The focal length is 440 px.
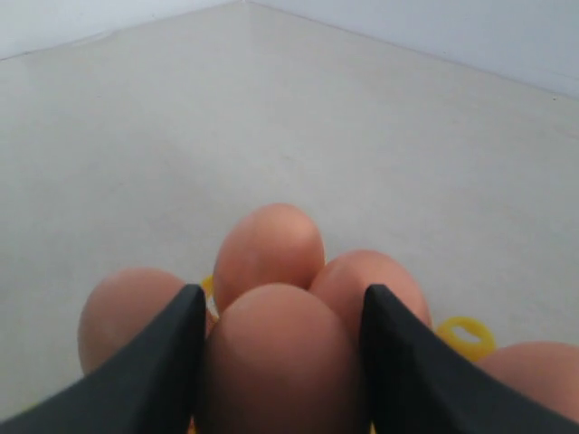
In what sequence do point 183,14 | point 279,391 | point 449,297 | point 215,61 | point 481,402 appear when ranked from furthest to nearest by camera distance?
point 183,14
point 215,61
point 449,297
point 279,391
point 481,402

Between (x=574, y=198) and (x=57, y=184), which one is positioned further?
(x=57, y=184)

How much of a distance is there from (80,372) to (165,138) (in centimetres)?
21.2

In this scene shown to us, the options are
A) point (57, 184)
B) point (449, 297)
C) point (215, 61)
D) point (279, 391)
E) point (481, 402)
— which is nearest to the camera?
point (481, 402)

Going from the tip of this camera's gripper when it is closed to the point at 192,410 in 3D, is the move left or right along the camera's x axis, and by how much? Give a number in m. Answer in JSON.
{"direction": "left", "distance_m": 0.022}

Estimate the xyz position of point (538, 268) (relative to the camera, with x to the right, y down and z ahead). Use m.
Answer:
(0.127, 0.036, 0.229)

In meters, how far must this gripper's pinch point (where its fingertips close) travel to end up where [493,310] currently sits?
0.134

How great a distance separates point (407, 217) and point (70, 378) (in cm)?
19.4

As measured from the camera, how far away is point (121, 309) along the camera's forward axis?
0.142 metres

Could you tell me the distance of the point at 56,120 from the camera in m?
0.415

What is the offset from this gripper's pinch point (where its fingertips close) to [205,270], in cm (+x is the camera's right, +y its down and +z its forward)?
(-4.5, 0.8, 12.6)

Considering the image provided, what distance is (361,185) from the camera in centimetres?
29.7

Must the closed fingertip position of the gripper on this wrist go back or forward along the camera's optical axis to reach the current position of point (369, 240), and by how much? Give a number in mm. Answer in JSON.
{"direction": "forward", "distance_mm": 134}

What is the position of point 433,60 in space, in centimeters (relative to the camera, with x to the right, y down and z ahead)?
(14.8, -14.0, 45.4)

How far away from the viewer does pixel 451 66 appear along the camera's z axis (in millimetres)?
438

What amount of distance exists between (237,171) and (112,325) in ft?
0.634

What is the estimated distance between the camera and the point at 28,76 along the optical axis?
51.5 cm

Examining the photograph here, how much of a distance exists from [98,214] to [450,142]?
0.830 feet

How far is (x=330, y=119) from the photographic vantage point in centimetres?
37.3

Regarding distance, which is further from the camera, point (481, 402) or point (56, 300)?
point (56, 300)

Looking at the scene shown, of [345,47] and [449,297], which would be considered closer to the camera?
[449,297]

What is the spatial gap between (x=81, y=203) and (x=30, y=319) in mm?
97

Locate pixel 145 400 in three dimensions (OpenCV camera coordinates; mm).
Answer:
(-23, 32, 71)

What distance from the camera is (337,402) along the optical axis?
92 millimetres

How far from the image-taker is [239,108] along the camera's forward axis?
40.5 centimetres

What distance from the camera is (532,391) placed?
116 millimetres

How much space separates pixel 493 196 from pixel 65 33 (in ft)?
1.899
